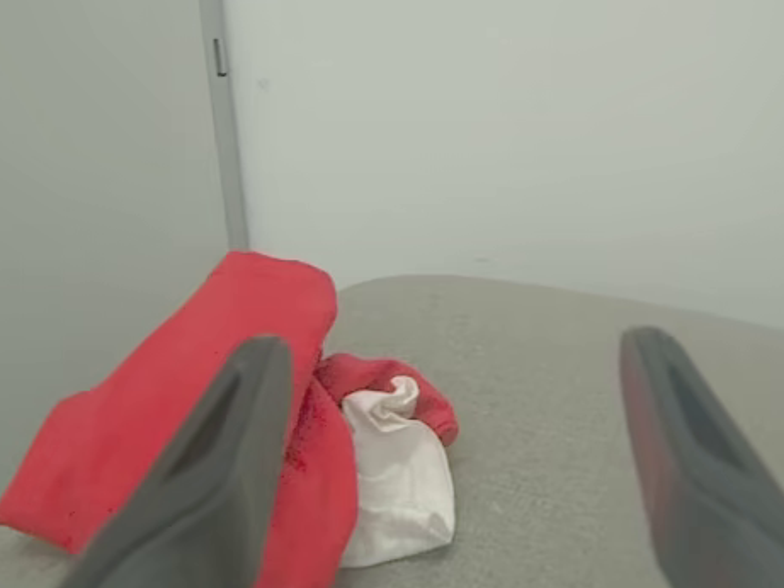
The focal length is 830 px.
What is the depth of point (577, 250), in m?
0.765
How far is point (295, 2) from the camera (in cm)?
78.7
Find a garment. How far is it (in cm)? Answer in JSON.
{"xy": [403, 473], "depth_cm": 33.7}
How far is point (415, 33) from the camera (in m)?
0.752
